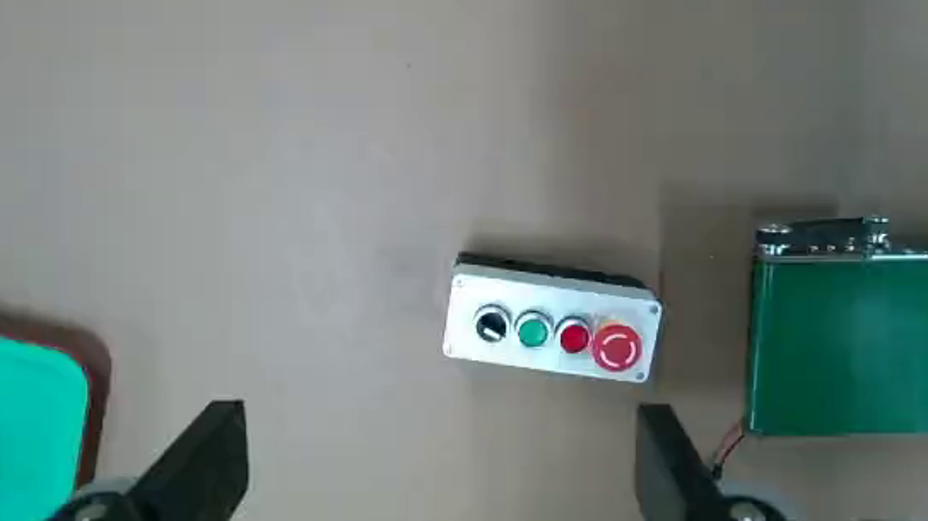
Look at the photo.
Give the distance from the end effector fingertips to the control box near column 551, row 330. Measure in mm. Digits only. 382
